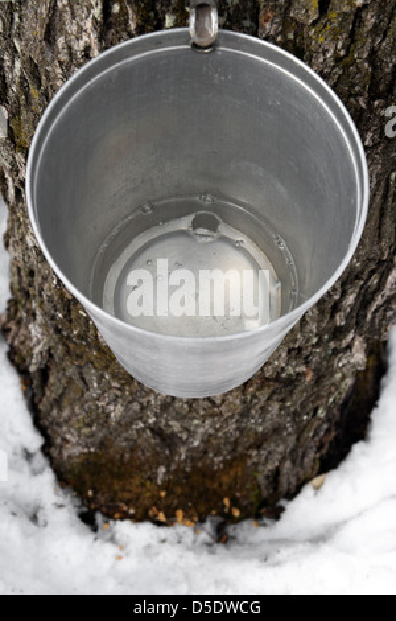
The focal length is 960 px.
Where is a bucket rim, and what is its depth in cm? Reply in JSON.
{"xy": [184, 44], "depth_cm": 74.2}
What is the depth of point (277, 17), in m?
0.759
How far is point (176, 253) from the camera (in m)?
0.888
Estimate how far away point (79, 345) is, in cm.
95.5
